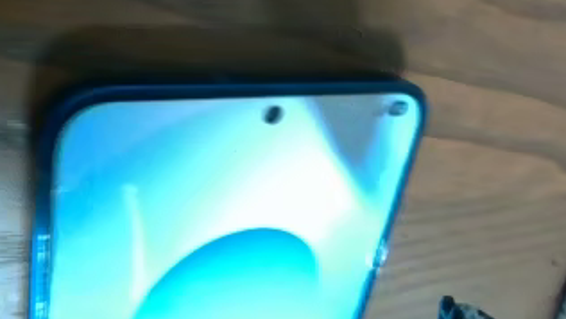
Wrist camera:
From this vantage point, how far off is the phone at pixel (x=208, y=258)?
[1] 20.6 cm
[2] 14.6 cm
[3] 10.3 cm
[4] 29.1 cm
[3] 10.3 cm
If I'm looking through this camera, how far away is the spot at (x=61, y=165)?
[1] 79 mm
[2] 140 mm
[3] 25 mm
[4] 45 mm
[1] 79 mm
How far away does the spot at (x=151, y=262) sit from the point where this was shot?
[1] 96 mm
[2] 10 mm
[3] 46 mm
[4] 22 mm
[1] 96 mm
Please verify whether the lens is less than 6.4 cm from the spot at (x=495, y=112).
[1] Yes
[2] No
[2] No
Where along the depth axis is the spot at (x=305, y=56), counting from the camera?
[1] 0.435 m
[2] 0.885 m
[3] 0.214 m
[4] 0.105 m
[4] 0.105 m
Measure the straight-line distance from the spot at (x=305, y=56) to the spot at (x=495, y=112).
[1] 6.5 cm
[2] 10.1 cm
[1] 6.5 cm
